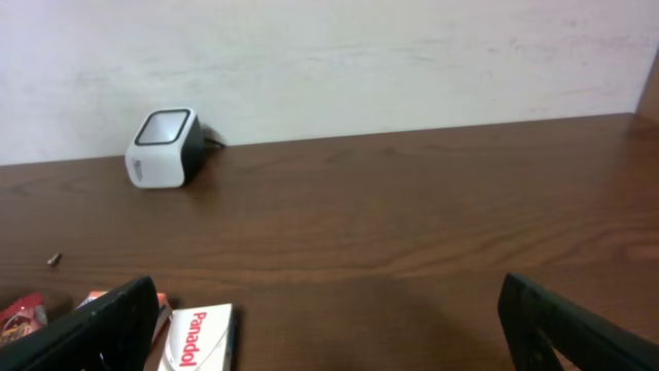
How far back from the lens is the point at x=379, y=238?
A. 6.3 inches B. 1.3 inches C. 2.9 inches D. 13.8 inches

D.

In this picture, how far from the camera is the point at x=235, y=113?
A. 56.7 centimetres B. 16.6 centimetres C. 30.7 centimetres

A.

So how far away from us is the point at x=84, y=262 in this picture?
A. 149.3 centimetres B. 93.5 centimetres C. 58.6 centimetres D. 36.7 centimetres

D.

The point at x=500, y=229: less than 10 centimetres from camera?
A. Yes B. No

B.

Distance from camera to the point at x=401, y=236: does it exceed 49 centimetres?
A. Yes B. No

B.

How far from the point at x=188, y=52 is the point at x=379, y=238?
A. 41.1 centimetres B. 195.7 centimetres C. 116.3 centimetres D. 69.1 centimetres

A.

